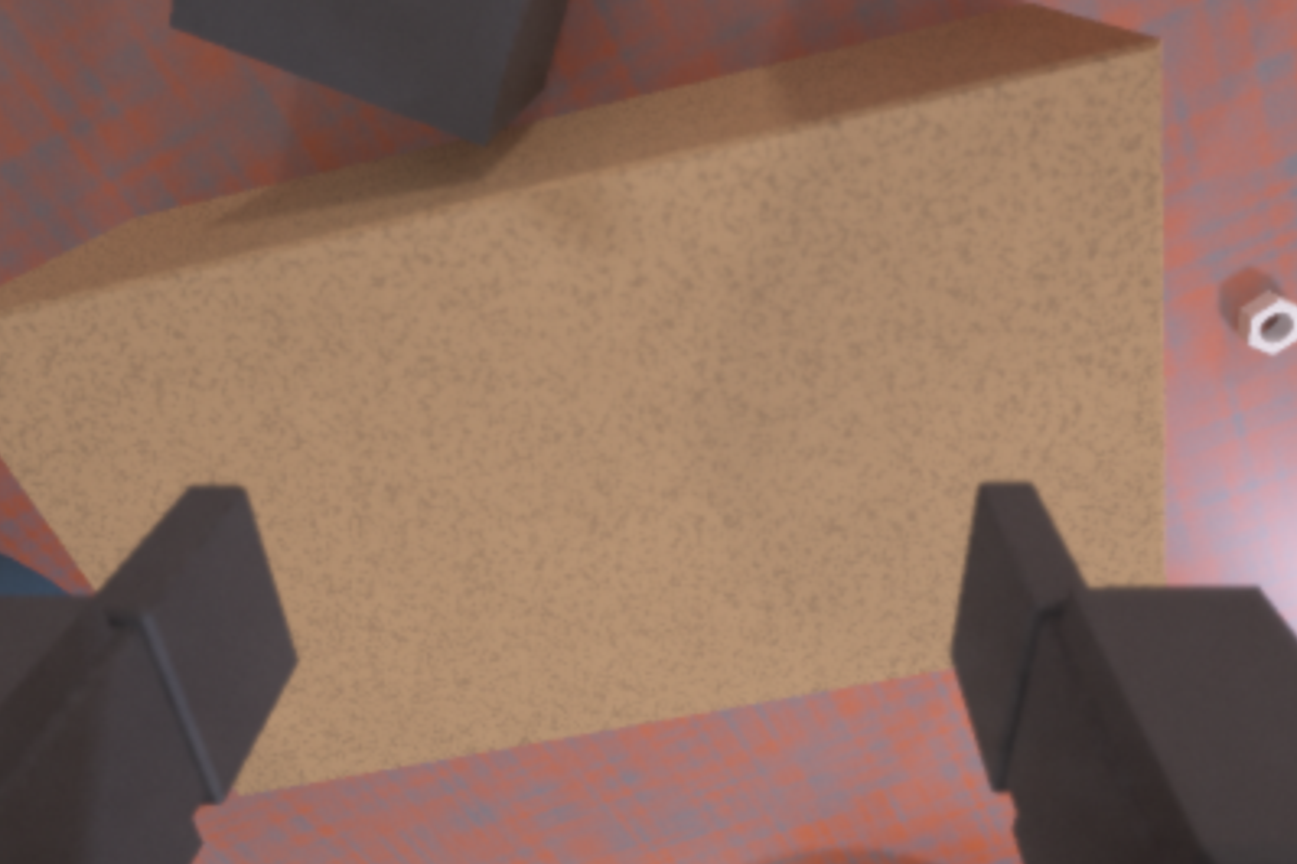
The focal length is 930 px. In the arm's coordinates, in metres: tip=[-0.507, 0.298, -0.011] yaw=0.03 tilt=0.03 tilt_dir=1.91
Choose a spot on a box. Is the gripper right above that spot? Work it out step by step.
Box: pixel (627, 386)
Spot straight below the gripper: (645, 425)
Offset right in the picture ≈ -0.002 m
Offset up in the picture ≈ 0.006 m
Picture right, in the arm's axes = (cos(yaw), sin(yaw)) = (cos(0.03), sin(0.03)) = (1.000, 0.030)
Picture up, in the arm's axes = (-sin(yaw), cos(yaw)) = (-0.030, 1.000)
Move = offset right × picture right + offset up × picture up = -0.002 × (1.000, 0.030) + 0.006 × (-0.030, 1.000) = (-0.002, 0.006) m
Goal = tip + move = (-0.507, 0.298) + (-0.002, 0.006) = (-0.509, 0.304) m
Length of the move = √((-0.002)² + 0.006²) = 0.006 m
Lined up (within 0.02 m)? 0.006 < 0.02, so yes
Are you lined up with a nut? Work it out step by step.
Nut: pixel (1279, 330)
Spot straight below the gripper: (645, 425)
Offset right in the picture ≈ 0.119 m
Offset up in the picture ≈ -0.008 m (as if seen from straight overhead; perspective puts the point's pixel above the landing spot)
Picture right, in the arm's axes = (cos(yaw), sin(yaw)) = (cos(0.03), sin(0.03)) = (1.000, 0.030)
Picture up, in the arm's axes = (-sin(yaw), cos(yaw)) = (-0.030, 1.000)
Move = offset right × picture right + offset up × picture up = 0.119 × (1.000, 0.030) + (-0.008) × (-0.030, 1.000) = (0.119, -0.004) m
Goal = tip + move = (-0.507, 0.298) + (0.119, -0.004) = (-0.388, 0.294) m
Length of the move = √(0.119² + (-0.004)²) = 0.119 m
Lined up (within 0.02 m)? 0.119 ≥ 0.02, so no
